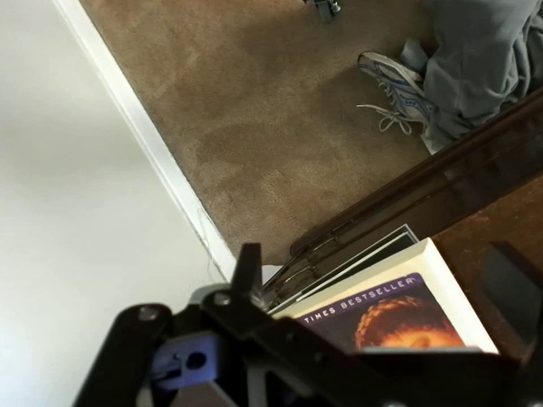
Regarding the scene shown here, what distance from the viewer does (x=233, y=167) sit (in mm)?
1224

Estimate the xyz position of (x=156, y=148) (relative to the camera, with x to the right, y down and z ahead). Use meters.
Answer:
(-0.339, -0.164, 1.259)

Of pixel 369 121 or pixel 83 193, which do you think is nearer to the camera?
pixel 83 193

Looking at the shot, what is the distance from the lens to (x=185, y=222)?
1.215 metres

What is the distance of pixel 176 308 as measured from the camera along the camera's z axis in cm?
100.7

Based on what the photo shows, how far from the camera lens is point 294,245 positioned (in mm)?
1154

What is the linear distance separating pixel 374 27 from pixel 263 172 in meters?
0.476

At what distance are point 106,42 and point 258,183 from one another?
25.10 inches

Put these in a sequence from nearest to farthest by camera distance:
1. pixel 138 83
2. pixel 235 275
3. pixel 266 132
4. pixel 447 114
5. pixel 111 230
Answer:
pixel 235 275, pixel 447 114, pixel 111 230, pixel 266 132, pixel 138 83

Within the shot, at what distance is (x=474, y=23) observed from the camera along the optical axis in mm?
785

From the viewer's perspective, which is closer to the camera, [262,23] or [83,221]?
[83,221]

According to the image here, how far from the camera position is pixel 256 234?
4.020 feet

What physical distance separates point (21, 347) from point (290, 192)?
0.714 metres

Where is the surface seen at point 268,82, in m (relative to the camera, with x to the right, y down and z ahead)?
(-0.006, -0.330, 1.138)

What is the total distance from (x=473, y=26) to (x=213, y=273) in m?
0.886

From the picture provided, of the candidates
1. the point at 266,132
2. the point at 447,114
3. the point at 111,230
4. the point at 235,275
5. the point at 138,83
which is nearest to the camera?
the point at 235,275

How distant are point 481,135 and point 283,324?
896 millimetres

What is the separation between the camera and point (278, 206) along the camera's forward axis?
1.189 m

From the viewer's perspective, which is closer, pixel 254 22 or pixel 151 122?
pixel 254 22

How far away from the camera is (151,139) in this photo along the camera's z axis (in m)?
1.260

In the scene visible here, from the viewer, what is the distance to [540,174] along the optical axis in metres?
0.259

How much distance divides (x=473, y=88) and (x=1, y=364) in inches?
37.42

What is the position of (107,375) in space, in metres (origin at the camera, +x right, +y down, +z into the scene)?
(-0.034, 0.036, 0.089)
